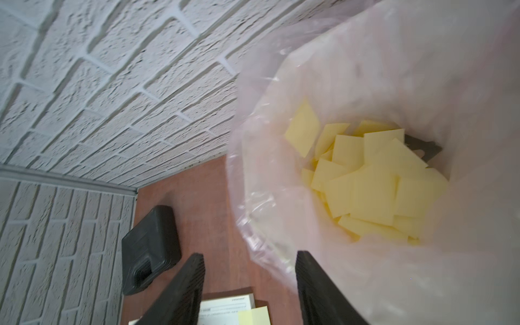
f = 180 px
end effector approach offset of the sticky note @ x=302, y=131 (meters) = 0.15
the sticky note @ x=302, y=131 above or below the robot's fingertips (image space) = above
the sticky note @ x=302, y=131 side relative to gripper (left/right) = right
